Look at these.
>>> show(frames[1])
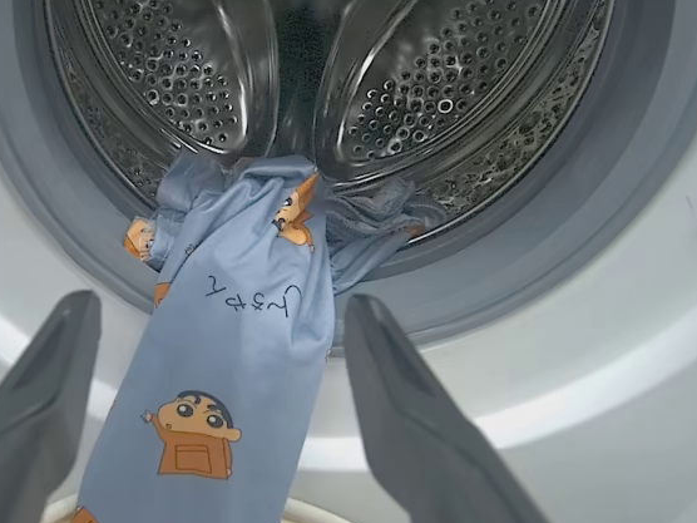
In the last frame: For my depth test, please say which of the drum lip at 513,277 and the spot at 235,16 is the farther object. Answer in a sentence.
Between the drum lip at 513,277 and the spot at 235,16, the more distant from the lens is the spot at 235,16.
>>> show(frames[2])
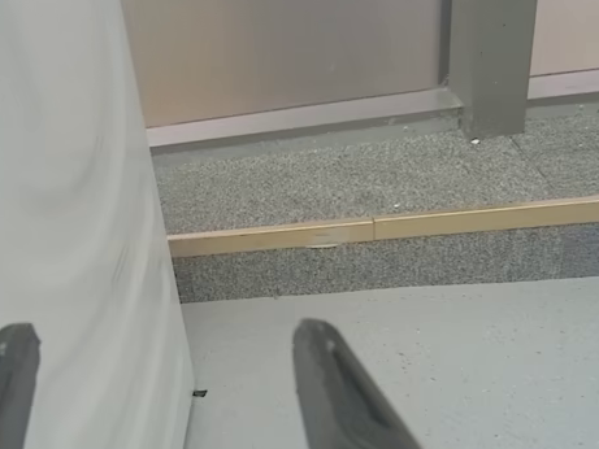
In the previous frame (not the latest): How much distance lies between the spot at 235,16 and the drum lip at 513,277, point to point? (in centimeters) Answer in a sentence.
The actual distance between the spot at 235,16 and the drum lip at 513,277 is close to 39.9 cm.
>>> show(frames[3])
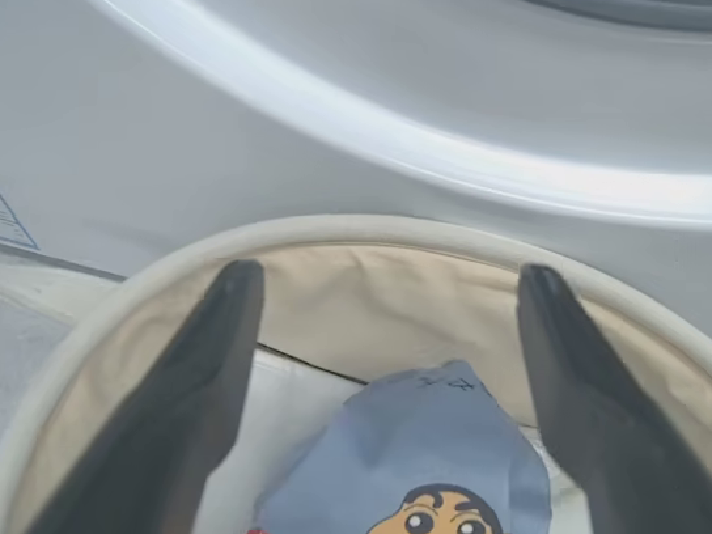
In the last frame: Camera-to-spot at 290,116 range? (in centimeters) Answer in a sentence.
Along the camera's viewing axis, the spot at 290,116 is 24.8 cm out.
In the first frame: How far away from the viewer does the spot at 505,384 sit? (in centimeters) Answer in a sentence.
The distance from the camera to the spot at 505,384 is 38.7 cm.
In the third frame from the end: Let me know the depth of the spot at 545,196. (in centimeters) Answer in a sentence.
The camera is separated from the spot at 545,196 by 34.4 cm.
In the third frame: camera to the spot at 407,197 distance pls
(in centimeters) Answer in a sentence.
Looking through the camera, the spot at 407,197 is about 26.5 cm away.
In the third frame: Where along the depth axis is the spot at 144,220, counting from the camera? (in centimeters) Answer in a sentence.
From the look of it, the spot at 144,220 is 34.1 cm from the camera.
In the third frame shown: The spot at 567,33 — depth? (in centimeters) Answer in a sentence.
Along the camera's viewing axis, the spot at 567,33 is 19.6 cm out.
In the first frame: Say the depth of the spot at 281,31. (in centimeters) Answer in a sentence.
From the lens, the spot at 281,31 is about 60.1 cm away.
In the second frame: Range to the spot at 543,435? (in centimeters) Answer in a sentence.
The spot at 543,435 lies at roughly 71.4 cm from the camera.
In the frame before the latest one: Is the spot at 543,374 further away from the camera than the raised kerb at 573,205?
no
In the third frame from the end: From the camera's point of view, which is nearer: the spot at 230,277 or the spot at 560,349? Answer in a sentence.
From the camera's viewpoint, the closer of the spot at 230,277 and the spot at 560,349 is the spot at 230,277.
